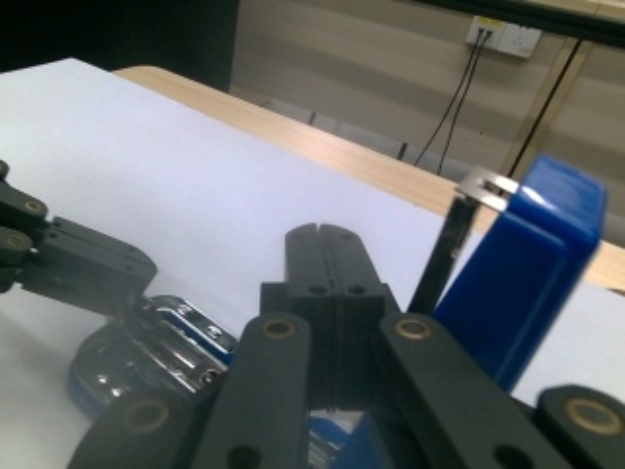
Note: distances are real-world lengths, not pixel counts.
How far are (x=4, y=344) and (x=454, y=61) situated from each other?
1.320m

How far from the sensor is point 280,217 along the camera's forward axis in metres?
0.272

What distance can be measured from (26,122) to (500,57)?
4.013ft

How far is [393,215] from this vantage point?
293mm

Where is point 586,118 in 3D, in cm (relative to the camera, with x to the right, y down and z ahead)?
(74.0, -31.5, 120.1)

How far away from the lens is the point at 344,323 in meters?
0.076

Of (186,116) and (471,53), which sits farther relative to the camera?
(471,53)

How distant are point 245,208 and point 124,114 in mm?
165

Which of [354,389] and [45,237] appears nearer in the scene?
[354,389]

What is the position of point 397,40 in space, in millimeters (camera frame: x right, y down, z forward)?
(250, -579, 1281)

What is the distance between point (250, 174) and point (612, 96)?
4.001 ft

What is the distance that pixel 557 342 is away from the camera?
22.5cm

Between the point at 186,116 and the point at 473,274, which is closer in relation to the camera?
the point at 473,274

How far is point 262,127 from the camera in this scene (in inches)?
16.50

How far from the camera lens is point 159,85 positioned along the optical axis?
1.542 ft

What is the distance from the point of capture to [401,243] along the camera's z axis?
0.271 meters

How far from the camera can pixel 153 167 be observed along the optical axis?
29.5cm

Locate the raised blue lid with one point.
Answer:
[530,264]
